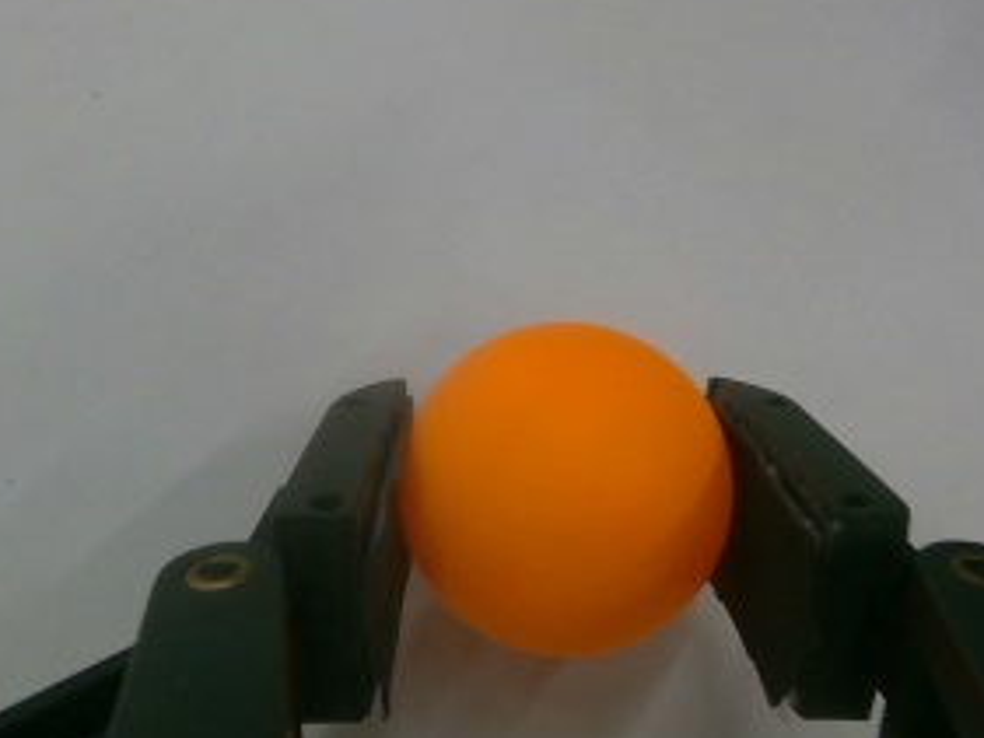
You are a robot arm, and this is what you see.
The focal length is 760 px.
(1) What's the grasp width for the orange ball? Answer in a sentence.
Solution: It's about 35 mm across.
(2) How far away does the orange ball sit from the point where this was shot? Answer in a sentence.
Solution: The orange ball sits about 67 mm away.
